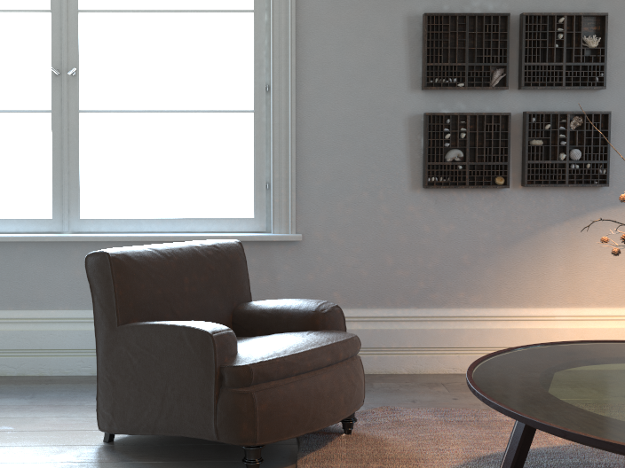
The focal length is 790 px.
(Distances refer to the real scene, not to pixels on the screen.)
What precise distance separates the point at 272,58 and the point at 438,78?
910 mm

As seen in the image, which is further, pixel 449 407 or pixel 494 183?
pixel 494 183

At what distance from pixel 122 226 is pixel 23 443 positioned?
4.79ft

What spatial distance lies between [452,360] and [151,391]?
2.01 meters

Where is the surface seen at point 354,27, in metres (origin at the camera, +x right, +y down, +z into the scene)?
(0.23, -1.15, 4.31)

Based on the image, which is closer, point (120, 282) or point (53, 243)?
point (120, 282)

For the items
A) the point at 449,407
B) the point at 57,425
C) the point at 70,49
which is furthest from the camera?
the point at 70,49

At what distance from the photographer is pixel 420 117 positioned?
437cm

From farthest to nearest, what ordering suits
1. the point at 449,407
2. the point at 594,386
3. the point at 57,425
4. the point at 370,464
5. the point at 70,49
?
the point at 70,49 > the point at 449,407 > the point at 57,425 > the point at 370,464 > the point at 594,386

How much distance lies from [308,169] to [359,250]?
1.75ft

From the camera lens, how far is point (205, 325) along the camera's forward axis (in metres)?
2.86

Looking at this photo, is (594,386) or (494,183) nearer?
(594,386)

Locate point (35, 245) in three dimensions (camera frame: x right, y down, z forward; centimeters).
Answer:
(-153, 6, 429)

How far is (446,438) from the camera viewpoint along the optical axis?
3253 millimetres

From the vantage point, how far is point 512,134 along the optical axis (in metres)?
4.41

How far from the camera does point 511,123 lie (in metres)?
4.40

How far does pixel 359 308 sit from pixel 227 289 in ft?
3.56

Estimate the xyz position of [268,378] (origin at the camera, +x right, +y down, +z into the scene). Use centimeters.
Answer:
(-16, 51, 280)

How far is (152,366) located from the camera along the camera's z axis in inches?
117

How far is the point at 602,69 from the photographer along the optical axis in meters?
4.37

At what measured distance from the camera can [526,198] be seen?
4.44m

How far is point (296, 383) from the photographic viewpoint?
288 cm

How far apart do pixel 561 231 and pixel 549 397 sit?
2442 mm
